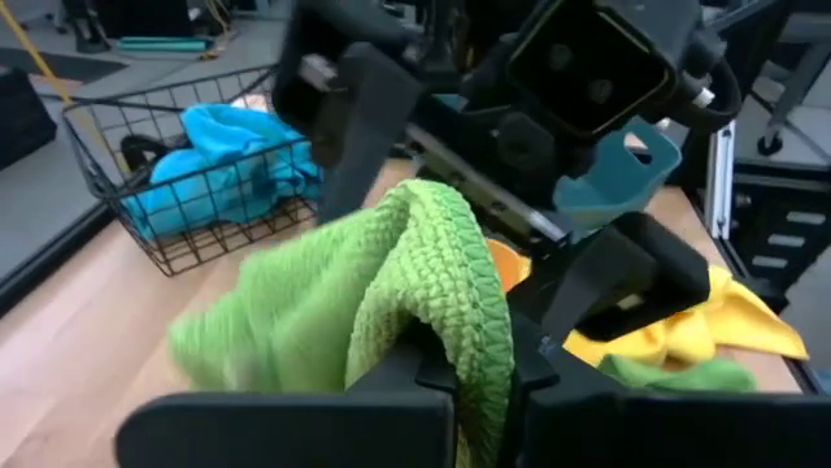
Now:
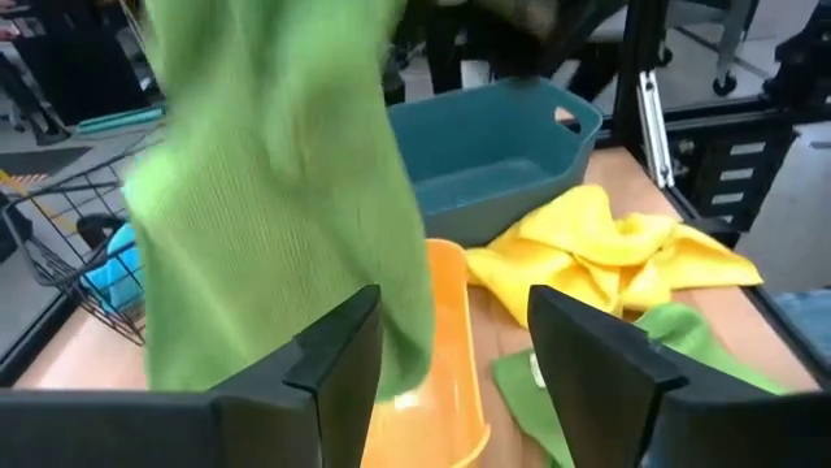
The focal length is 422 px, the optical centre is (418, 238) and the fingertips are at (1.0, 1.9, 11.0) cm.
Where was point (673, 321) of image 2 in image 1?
[727, 379]
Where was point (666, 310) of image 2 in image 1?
[717, 366]
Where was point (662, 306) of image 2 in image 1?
[710, 361]
